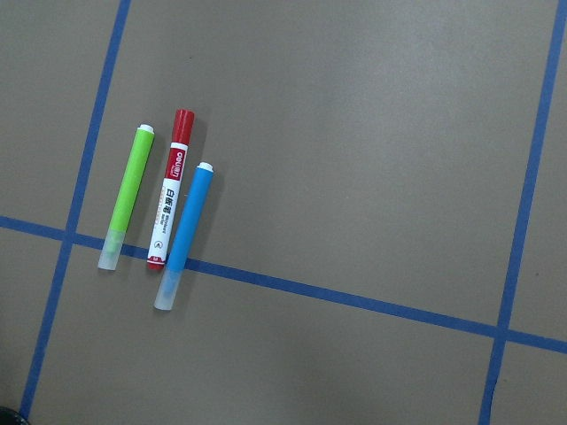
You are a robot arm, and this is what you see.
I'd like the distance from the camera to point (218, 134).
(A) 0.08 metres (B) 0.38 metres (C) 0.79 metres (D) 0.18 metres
(B)

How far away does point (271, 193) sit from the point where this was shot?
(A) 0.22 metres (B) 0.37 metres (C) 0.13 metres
(B)

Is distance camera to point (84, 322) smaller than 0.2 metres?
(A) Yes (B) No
(B)

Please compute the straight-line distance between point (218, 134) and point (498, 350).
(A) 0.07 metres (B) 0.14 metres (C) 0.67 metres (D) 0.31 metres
(D)

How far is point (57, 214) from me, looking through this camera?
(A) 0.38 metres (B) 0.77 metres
(A)

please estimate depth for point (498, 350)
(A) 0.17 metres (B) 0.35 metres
(B)

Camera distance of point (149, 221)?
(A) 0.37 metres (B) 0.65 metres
(A)

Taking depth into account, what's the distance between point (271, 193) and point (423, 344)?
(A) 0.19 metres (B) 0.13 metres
(A)

